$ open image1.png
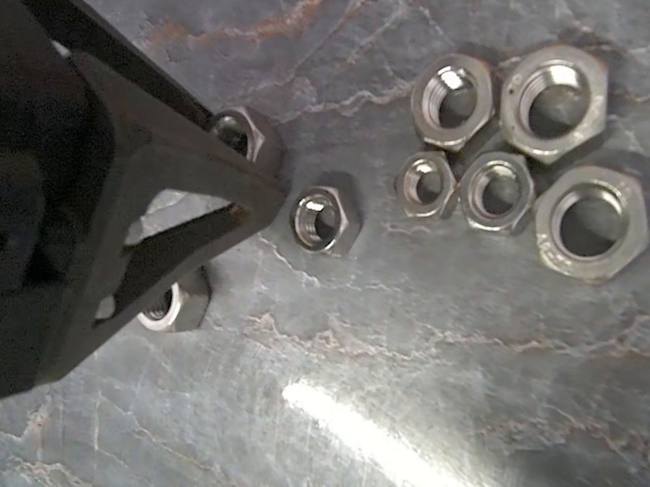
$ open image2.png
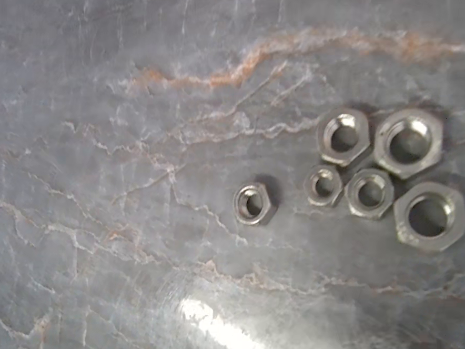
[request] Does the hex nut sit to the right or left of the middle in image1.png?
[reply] right
